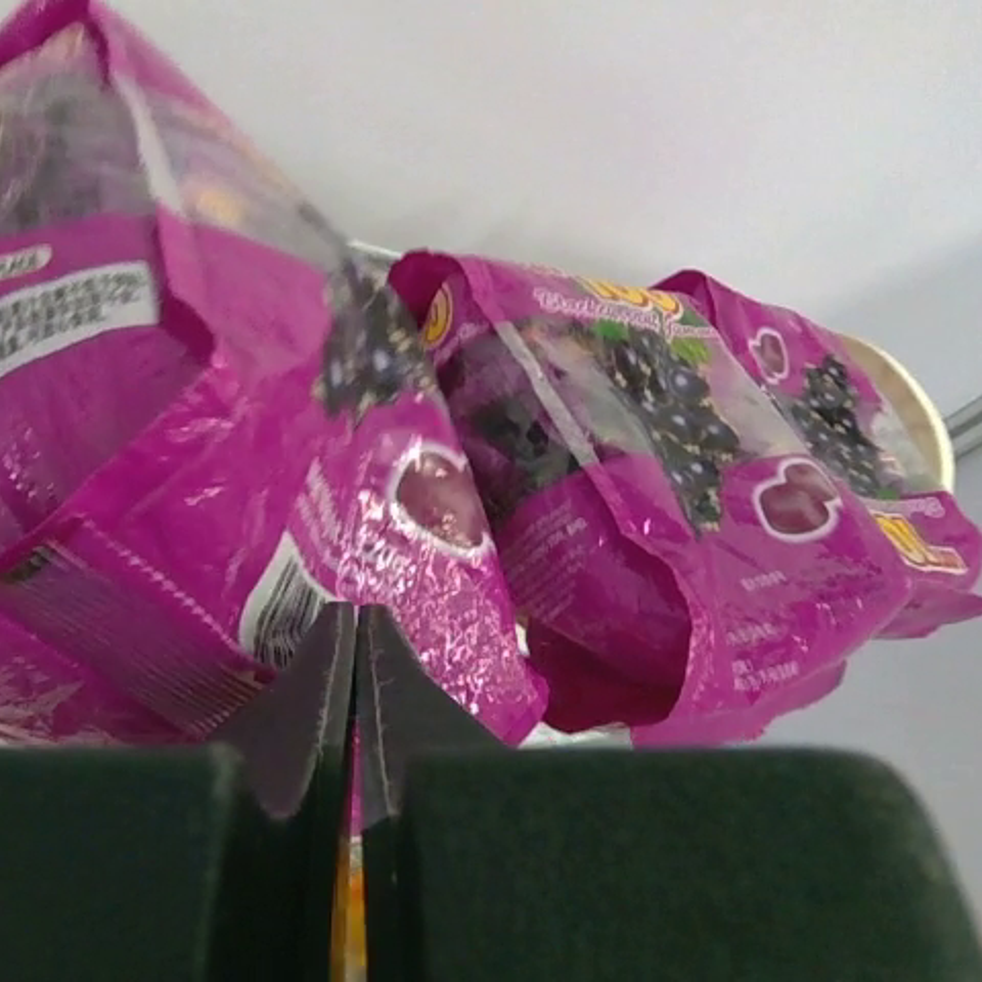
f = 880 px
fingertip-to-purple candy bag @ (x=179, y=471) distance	1.9 inches
